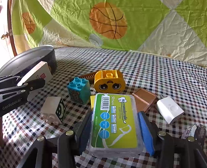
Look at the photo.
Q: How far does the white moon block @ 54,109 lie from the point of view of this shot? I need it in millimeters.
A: ~148 mm
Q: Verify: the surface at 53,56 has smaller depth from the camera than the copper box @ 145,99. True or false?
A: false
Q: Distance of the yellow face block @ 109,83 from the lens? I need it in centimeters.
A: ~19.8 cm
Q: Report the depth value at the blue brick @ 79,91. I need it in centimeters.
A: ~17.5 cm
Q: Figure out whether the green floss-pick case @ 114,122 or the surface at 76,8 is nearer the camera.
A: the green floss-pick case @ 114,122
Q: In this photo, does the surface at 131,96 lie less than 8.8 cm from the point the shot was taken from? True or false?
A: false
